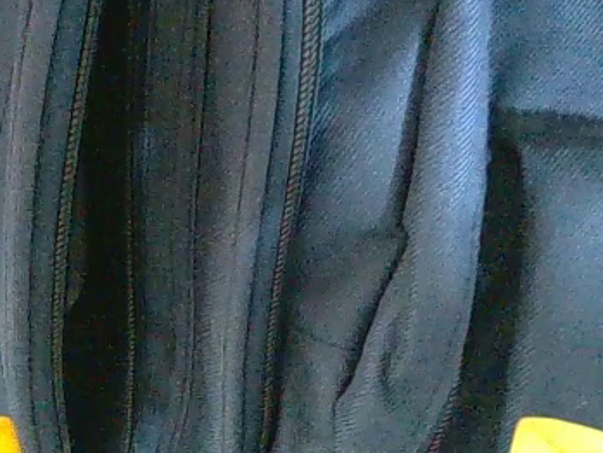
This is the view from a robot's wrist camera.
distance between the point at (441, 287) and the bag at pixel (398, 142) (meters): 0.032
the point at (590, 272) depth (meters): 0.165
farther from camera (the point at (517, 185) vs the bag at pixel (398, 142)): point at (517, 185)
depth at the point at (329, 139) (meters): 0.146
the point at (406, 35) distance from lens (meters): 0.138
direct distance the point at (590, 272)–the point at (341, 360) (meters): 0.062
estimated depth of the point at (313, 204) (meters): 0.152
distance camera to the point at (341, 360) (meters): 0.164
